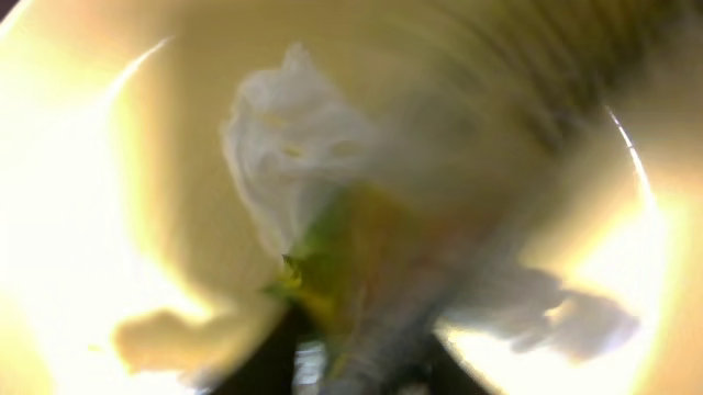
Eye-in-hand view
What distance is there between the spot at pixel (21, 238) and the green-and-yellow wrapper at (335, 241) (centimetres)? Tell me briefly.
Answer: Around 8.7 centimeters, point to point.
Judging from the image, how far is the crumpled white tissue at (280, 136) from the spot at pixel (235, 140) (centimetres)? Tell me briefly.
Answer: Estimated: 1.2 centimeters.
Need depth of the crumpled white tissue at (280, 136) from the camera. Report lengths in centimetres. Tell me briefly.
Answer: About 9.4 centimeters.
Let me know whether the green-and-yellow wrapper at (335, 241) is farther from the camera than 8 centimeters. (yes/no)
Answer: Yes
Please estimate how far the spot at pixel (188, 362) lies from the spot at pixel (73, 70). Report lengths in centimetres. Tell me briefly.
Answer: approx 8.6 centimeters
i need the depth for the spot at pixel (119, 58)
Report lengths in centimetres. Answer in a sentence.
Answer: Its depth is about 8.9 centimeters.
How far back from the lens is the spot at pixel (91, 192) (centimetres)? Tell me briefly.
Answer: Around 9.5 centimeters.
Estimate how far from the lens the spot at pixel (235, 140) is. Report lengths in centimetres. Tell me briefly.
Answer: Close to 9.4 centimeters.
